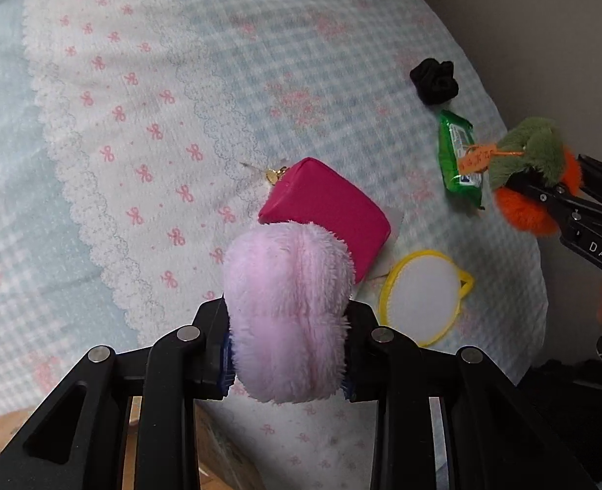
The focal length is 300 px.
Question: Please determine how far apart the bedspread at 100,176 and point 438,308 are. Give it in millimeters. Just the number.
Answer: 367

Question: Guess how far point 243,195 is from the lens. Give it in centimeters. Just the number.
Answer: 26

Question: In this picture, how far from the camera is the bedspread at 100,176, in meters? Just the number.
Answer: 0.21

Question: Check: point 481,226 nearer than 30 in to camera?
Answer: Yes.

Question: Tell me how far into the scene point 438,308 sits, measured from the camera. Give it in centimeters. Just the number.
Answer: 31

